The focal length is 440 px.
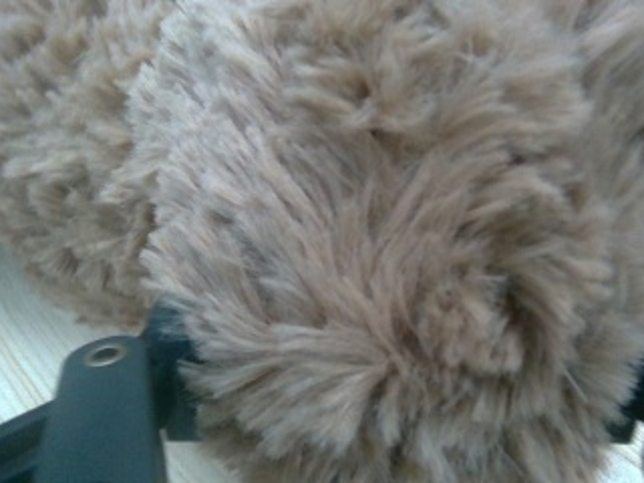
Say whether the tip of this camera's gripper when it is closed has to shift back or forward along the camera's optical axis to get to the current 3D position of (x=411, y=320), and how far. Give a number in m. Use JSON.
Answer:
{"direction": "back", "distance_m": 0.047}

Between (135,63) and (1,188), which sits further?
(1,188)

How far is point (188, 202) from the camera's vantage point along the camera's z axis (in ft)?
0.250

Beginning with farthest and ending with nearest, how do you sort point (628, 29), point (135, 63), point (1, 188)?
point (1, 188) > point (135, 63) > point (628, 29)

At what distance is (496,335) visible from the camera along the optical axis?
0.209 ft

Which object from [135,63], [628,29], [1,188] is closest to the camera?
[628,29]

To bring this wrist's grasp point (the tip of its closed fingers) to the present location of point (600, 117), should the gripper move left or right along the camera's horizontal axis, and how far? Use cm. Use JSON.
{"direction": "right", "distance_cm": 2.6}

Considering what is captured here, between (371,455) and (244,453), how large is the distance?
0.070 feet

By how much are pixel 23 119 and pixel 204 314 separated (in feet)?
0.289

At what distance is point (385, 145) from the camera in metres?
0.065

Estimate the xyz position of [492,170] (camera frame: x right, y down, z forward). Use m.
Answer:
(0.025, -0.010, 0.062)

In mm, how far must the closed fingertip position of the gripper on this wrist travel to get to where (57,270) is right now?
91

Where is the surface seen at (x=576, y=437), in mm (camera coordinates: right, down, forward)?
(39, 30, 65)

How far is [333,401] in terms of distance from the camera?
66mm

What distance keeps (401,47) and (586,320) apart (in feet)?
0.163

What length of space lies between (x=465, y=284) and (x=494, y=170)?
17mm

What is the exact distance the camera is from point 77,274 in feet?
0.412

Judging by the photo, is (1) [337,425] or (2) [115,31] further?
(2) [115,31]

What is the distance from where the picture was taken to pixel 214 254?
73mm

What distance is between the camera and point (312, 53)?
67 millimetres

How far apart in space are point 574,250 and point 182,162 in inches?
2.57

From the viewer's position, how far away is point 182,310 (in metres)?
0.075

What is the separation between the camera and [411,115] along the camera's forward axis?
0.064 metres

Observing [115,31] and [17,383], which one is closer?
[115,31]

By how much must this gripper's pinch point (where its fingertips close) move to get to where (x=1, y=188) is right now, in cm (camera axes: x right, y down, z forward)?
(-10.5, -2.2, 1.6)

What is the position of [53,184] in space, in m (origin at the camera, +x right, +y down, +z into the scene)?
(-0.066, -0.014, 0.111)
